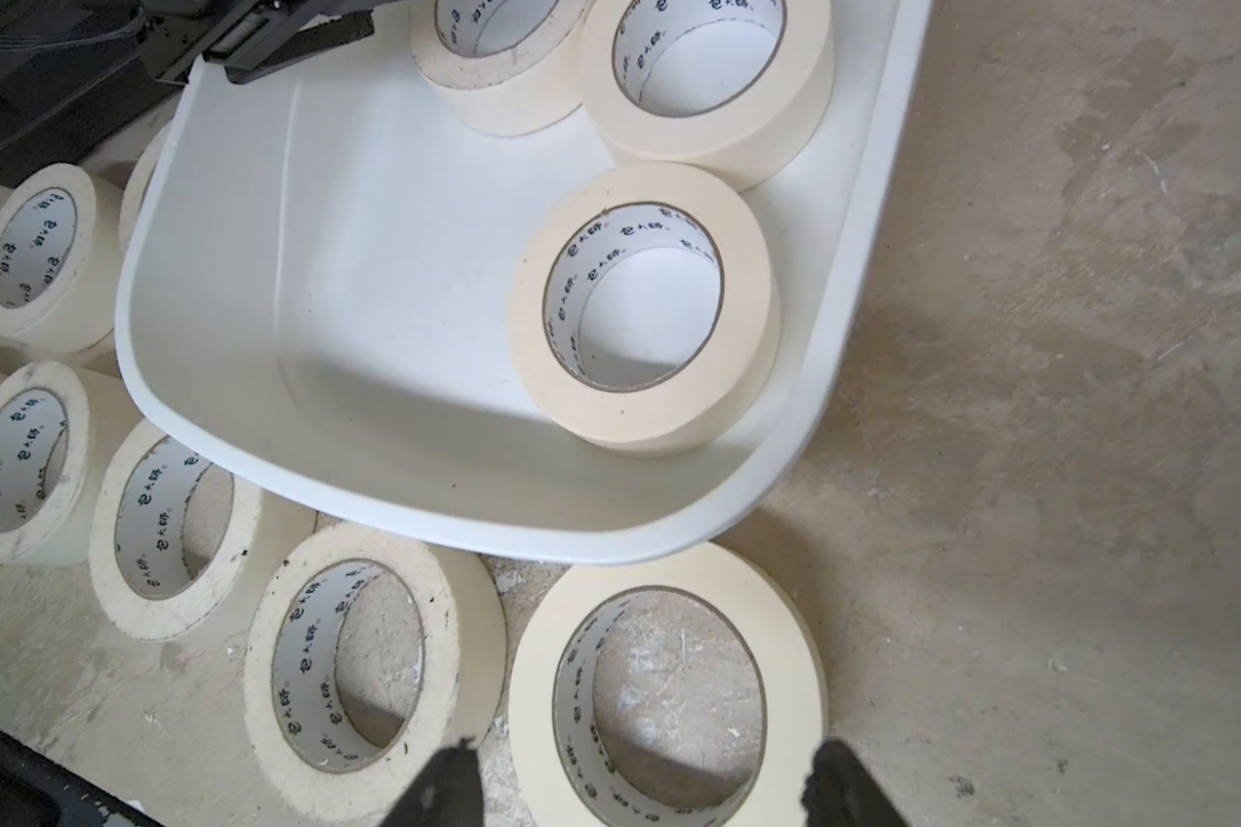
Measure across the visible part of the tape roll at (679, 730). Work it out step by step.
Physical size ≈ 11.6 cm
Edges: (514, 760), (825, 704)
Apparent size = √((825 - 514)² + (760 - 704)²) = 316 px
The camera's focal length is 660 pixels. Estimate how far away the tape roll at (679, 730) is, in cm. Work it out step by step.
Depth = focal length · physical size / apparent size = 660 · 11.6 / 316 = 24.2 cm
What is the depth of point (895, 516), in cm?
26.0
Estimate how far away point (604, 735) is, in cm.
27.5
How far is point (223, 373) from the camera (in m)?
0.32
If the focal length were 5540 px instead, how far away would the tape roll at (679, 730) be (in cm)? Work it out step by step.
Depth = focal length · physical size / apparent size = 5540 · 11.6 / 316 = 203.4 cm
